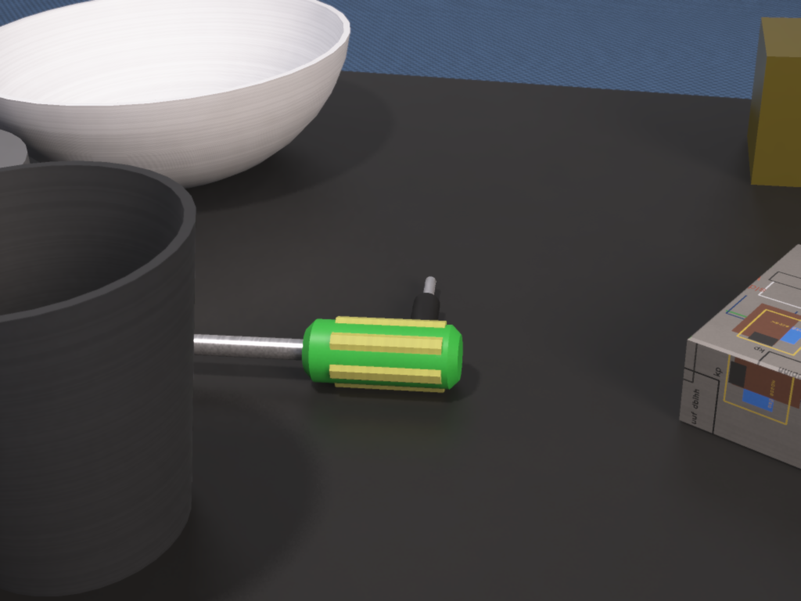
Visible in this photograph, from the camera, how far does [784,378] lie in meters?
0.313

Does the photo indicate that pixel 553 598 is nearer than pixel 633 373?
Yes

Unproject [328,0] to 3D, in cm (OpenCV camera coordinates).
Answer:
(-20.6, -86.5, 319.6)

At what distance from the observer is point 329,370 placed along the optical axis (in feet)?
1.177

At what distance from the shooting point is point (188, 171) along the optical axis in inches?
19.01

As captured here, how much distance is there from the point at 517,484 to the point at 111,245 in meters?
0.136

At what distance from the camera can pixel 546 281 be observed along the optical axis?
1.401 feet

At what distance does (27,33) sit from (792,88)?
37.0cm

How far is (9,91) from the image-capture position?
0.544 m

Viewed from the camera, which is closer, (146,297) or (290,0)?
(146,297)

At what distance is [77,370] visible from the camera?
0.822ft

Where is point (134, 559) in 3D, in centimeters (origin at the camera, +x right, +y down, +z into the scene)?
(-7.1, 6.9, 29.5)

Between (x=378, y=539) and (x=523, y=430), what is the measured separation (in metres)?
0.065

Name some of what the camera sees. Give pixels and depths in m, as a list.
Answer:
- screwdriver [359,352]: 0.357 m

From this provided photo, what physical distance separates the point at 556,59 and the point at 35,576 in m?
2.486

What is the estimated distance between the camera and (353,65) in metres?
2.668

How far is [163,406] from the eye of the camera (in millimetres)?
278

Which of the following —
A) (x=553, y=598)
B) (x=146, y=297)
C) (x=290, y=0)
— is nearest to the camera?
(x=146, y=297)
